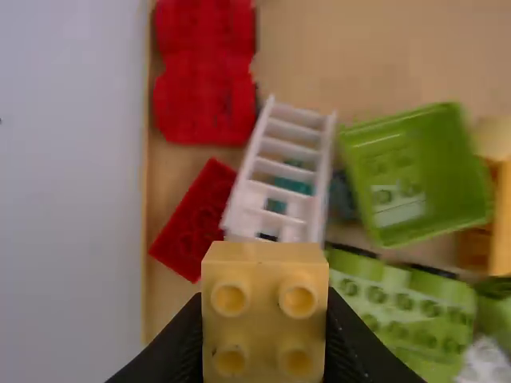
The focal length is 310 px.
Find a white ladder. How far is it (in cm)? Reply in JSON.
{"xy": [288, 132], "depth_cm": 17.1}
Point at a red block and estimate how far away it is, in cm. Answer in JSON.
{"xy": [181, 245], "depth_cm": 17.2}
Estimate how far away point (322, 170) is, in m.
0.153
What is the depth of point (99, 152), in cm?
20.3
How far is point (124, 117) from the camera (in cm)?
20.5
